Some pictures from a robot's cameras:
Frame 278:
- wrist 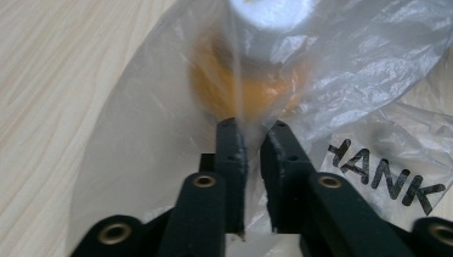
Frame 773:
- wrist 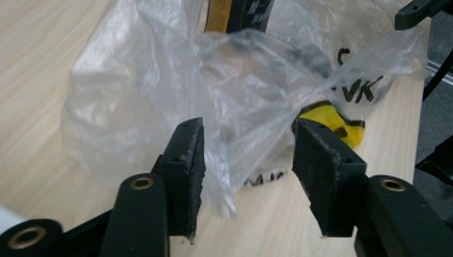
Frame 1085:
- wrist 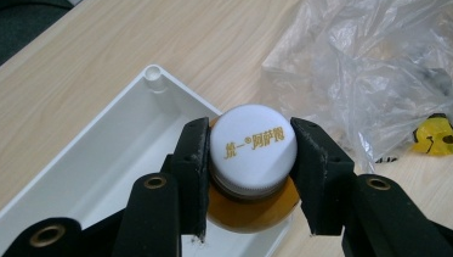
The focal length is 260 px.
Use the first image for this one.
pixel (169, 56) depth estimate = 25.9 cm
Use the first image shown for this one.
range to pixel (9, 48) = 25.7 cm
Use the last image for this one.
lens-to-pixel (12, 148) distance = 33.0 cm
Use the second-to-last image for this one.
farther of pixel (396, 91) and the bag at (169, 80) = pixel (396, 91)
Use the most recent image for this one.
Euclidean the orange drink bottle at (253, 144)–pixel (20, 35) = 155.3 cm
